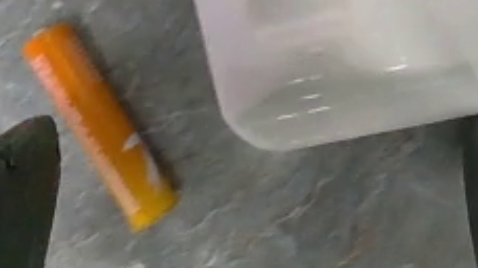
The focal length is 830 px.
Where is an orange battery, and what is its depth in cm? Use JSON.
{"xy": [82, 99], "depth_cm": 15.9}
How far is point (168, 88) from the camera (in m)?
0.164
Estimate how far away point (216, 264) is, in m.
0.166
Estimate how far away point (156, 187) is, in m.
0.161
